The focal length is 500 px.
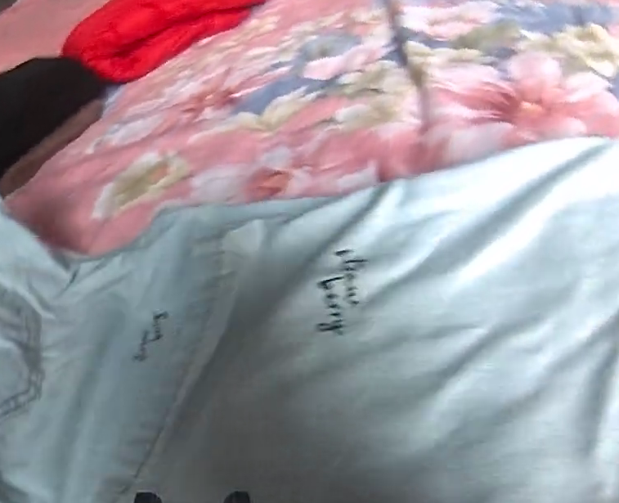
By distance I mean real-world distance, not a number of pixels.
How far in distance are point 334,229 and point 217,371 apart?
8.3 centimetres

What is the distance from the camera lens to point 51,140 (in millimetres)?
509

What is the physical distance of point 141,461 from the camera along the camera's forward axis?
0.588ft

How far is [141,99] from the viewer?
1.657ft

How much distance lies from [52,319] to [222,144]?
17.6cm

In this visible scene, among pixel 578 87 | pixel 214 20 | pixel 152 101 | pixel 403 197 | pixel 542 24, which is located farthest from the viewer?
pixel 214 20

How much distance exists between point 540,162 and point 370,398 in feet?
0.471

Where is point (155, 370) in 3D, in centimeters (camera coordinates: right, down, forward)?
(-6.9, 5.2, 21.3)

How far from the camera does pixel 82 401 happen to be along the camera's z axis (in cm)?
21.1

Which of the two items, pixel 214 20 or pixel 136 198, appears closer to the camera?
pixel 136 198

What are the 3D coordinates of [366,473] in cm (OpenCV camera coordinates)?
(2.0, 6.9, 14.9)

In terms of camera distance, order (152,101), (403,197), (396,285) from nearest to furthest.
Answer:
(396,285) < (403,197) < (152,101)

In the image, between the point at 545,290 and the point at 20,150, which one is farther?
the point at 20,150

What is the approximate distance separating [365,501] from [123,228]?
0.820ft

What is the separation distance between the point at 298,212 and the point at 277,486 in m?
0.134

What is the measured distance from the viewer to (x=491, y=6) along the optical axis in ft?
1.263

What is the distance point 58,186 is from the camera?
1.388 feet

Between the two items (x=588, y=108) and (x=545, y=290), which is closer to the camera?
(x=545, y=290)

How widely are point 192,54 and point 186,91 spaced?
0.122 metres

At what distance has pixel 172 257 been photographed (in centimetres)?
26.0

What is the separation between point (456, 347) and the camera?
17.4 centimetres

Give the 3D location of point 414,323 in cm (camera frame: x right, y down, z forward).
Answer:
(4.0, 2.6, 18.8)

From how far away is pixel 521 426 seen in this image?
0.476 feet
